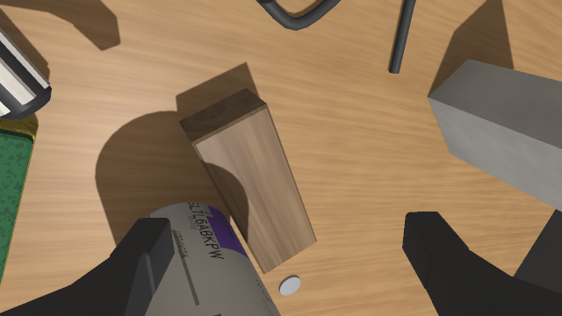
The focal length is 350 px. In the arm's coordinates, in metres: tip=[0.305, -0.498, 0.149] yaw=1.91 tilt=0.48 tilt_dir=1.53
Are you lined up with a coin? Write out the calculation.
Coin: pixel (290, 285)
Going straight down, the gripper lands at: (213, 133)
Offset right in the image ≈ 0.051 m
Offset up in the image ≈ -0.156 m
Image right, in the arm's axes = (cos(yaw), sin(yaw)) = (cos(1.91), sin(1.91)) = (-0.333, 0.943)
Image up, in the arm's axes = (-sin(yaw), cos(yaw)) = (-0.943, -0.333)
Move = offset right * image right + offset up * image up = 0.051 * (-0.333, 0.943) + (-0.156) * (-0.943, -0.333) = (0.130, 0.100) m
Target = tip + move = (0.305, -0.498) + (0.130, 0.100) = (0.435, -0.398) m
Length of the move = sqrt(0.130^2 + 0.100^2) = 0.164 m
Lined up (within 0.02 m)? 0.164 >= 0.02, so no
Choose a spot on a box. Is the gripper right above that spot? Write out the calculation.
Box: pixel (505, 125)
Going straight down, the gripper lands at: (213, 133)
Offset right in the image ≈ 0.165 m
Offset up in the image ≈ -0.021 m, ignoring height (the point only appears above the landing spot because of the viewpoint)
Image right, in the arm's axes = (cos(yaw), sin(yaw)) = (cos(1.91), sin(1.91)) = (-0.333, 0.943)
Image up, in the arm's axes = (-sin(yaw), cos(yaw)) = (-0.943, -0.333)
Move = offset right * image right + offset up * image up = 0.165 * (-0.333, 0.943) + (-0.021) * (-0.943, -0.333) = (-0.035, 0.163) m
Target = tip + move = (0.305, -0.498) + (-0.035, 0.163) = (0.270, -0.335) m
Length of the move = sqrt((-0.035)^2 + 0.163^2) = 0.167 m
Lined up (within 0.02 m)? 0.167 >= 0.02, so no
